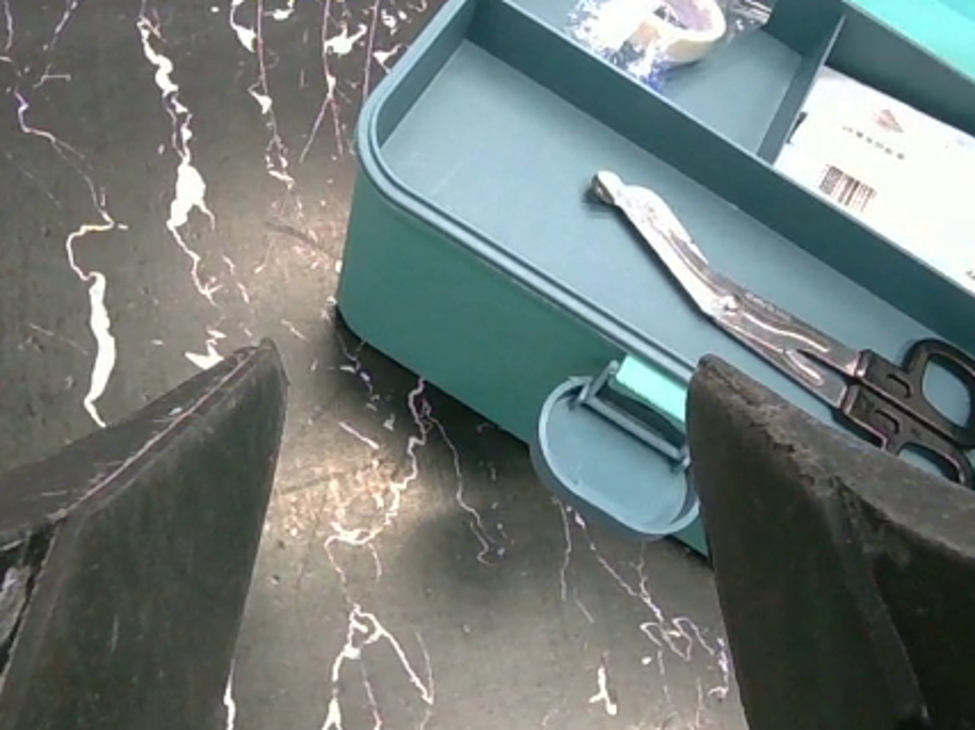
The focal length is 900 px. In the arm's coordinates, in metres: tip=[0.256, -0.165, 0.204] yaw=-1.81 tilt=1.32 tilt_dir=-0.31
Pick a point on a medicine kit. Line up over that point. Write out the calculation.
Medicine kit: at (464, 309)
Where the gripper would land: (348, 538)
Gap right in the picture ≈ 0.020 m
Gap up in the picture ≈ 0.053 m
Picture right, in the arm's axes = (cos(yaw), sin(yaw)) = (cos(-1.81), sin(-1.81)) = (-0.237, -0.972)
Picture up, in the arm's axes = (-sin(yaw), cos(yaw)) = (0.972, -0.237)
Move = gap right × picture right + gap up × picture up = 0.020 × (-0.237, -0.972) + 0.053 × (0.972, -0.237) = (0.047, -0.032) m
New position = tip + move = (0.256, -0.165) + (0.047, -0.032) = (0.303, -0.197) m
Length of the move = √(0.047² + (-0.032)²) = 0.057 m
Already lined up (within 0.02 m)? 0.057 ≥ 0.02, so no
